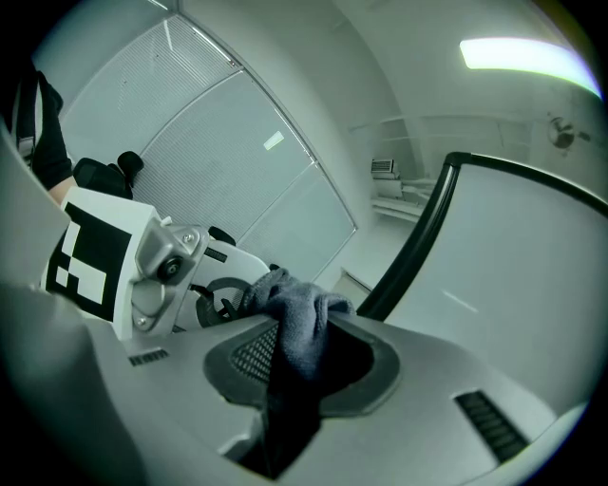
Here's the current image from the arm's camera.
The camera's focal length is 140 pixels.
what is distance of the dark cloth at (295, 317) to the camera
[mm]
79 millimeters.
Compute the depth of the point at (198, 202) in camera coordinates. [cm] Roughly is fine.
100 centimeters.
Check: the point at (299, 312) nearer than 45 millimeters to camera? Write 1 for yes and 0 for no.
0
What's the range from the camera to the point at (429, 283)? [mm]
1264 millimeters.
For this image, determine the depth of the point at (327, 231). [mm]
1737 millimeters.
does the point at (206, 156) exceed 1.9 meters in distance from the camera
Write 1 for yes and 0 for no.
0
